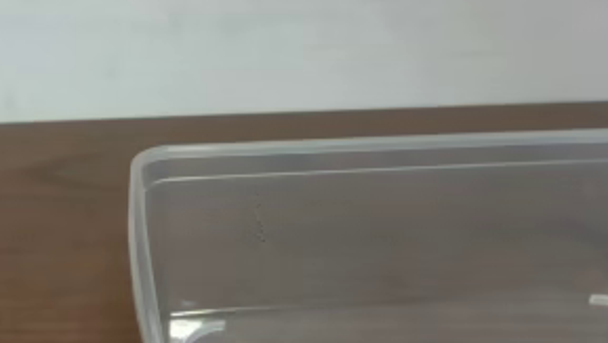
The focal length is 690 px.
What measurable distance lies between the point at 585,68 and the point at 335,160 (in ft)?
1.387

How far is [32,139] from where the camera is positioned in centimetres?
55.4

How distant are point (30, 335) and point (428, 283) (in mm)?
227

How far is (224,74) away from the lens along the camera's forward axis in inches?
23.64

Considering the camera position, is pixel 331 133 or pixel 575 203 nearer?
pixel 575 203

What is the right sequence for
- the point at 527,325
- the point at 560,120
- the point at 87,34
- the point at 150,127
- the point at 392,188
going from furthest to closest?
the point at 560,120
the point at 150,127
the point at 87,34
the point at 527,325
the point at 392,188

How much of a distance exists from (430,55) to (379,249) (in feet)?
0.990

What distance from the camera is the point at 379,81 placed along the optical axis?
2.109ft

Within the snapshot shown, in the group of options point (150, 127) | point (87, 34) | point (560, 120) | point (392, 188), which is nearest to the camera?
point (392, 188)

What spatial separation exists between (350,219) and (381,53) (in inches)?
11.44

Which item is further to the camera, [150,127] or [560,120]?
[560,120]

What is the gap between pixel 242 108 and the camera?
620mm

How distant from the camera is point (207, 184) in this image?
0.342m

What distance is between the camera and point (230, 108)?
2.024 feet

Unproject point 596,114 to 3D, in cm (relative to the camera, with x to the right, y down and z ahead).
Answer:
(26.0, -5.0, 68.8)

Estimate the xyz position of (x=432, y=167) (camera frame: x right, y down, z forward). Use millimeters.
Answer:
(64, -2, 373)

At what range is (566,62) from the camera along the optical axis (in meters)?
0.685

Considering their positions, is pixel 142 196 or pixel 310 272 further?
pixel 310 272

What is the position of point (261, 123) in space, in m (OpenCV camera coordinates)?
(-0.039, -0.042, 0.614)

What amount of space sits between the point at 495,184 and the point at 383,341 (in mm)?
103

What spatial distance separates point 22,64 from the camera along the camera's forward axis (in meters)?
0.551

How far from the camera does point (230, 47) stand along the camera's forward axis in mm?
591

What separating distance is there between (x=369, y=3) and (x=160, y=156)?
330mm
